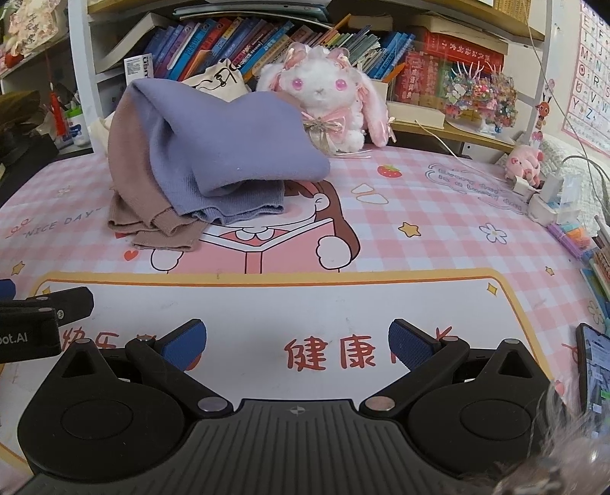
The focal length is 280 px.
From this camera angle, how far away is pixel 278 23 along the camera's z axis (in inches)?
15.24

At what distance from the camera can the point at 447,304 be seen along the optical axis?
23.9cm

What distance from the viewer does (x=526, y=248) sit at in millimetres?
298

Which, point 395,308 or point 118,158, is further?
point 118,158

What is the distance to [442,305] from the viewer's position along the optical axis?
0.24 m

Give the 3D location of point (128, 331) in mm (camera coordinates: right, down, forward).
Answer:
(-140, 63, 206)

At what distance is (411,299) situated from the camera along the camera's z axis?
0.799 feet

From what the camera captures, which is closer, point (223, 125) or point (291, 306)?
point (291, 306)

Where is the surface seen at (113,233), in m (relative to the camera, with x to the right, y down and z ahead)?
(-0.222, -0.028, 0.298)

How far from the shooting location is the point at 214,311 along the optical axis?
0.23 m

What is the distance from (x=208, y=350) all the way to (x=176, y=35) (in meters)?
0.57

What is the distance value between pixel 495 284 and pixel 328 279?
0.616ft

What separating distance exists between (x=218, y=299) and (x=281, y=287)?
56mm

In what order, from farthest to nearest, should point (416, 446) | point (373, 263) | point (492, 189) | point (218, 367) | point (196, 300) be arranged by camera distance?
point (492, 189) → point (373, 263) → point (196, 300) → point (218, 367) → point (416, 446)

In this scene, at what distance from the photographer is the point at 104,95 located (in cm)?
43.7

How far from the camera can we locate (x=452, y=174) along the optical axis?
1.370 feet

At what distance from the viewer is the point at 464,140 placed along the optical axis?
473 mm

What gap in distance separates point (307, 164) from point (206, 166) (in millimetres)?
113

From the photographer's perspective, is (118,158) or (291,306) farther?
(118,158)

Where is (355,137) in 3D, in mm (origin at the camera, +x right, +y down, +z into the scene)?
(93, -185, 414)

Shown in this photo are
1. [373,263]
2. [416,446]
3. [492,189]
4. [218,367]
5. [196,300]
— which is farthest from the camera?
[492,189]

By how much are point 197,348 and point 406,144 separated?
0.53 m

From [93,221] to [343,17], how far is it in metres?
0.56
